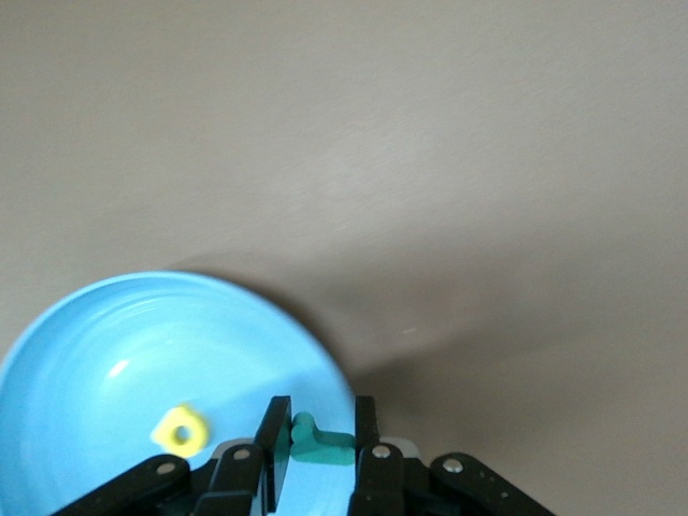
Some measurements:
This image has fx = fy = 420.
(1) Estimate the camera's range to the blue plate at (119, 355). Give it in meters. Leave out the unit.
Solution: 0.225
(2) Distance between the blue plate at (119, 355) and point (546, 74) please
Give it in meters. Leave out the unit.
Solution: 0.262
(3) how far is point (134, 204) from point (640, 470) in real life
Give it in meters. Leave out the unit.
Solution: 0.296
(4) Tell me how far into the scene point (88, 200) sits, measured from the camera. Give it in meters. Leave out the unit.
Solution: 0.225
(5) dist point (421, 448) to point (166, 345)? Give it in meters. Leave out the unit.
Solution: 0.147
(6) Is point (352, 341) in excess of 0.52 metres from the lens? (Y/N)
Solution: N
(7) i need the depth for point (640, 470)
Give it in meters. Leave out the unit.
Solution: 0.210
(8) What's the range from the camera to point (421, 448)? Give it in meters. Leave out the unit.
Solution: 0.219
